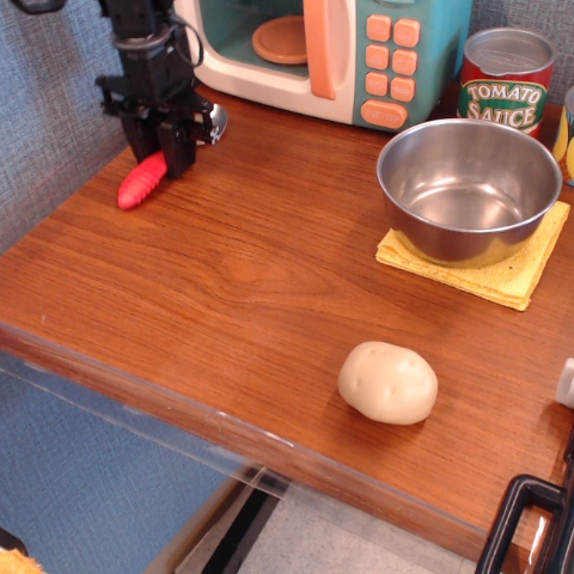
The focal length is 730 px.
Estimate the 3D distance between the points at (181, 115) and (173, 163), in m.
0.038
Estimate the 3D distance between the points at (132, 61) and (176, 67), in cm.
3.2
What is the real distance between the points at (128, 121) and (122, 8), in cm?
8.8
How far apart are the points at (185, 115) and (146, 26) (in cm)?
6.8
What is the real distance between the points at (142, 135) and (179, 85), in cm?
5.1
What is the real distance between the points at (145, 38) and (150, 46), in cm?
0.8
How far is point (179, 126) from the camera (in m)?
0.525
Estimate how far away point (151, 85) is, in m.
0.506
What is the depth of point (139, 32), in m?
0.484
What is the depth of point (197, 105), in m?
0.511
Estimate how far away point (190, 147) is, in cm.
55.9
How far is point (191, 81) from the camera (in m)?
0.536
